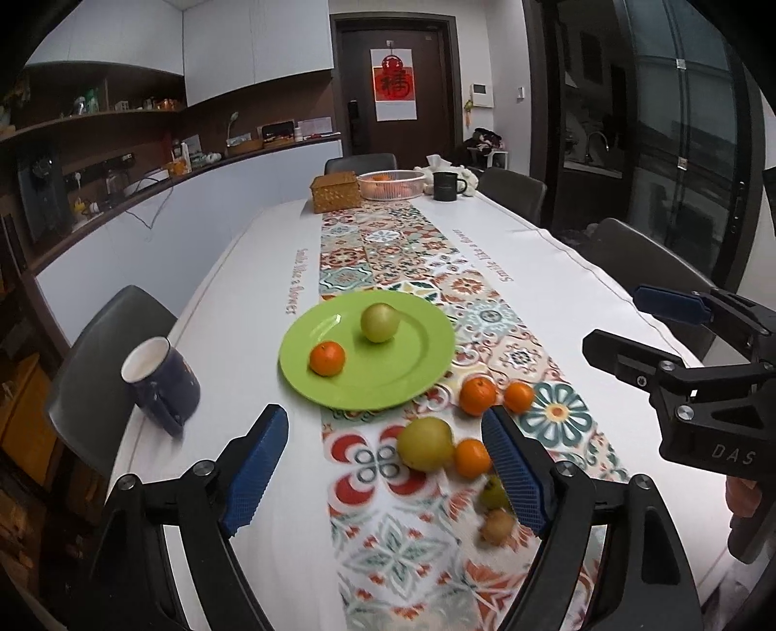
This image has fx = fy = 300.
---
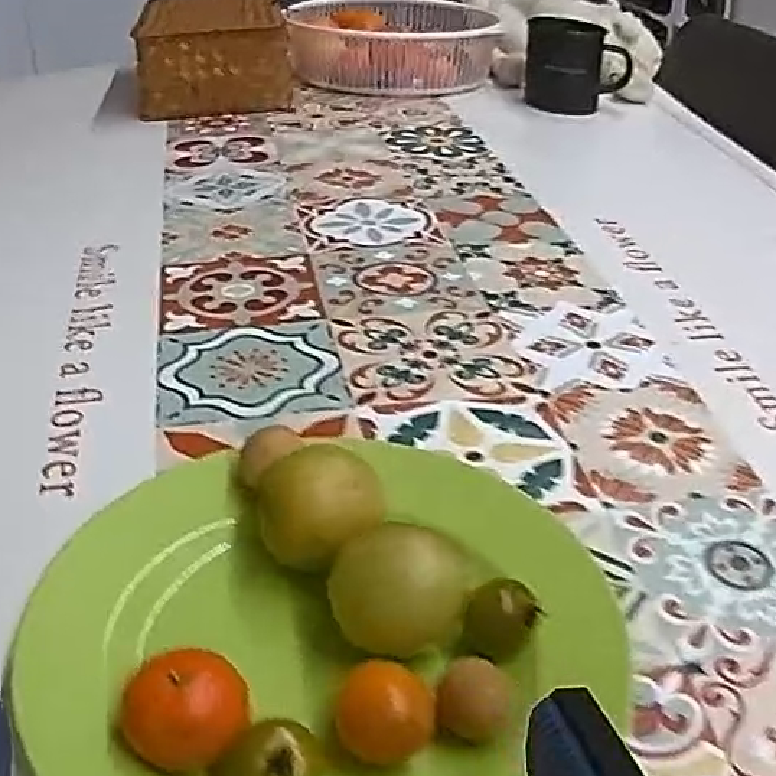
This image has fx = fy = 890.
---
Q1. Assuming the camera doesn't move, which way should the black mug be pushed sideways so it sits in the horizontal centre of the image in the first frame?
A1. right

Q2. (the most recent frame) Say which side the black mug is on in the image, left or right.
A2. right

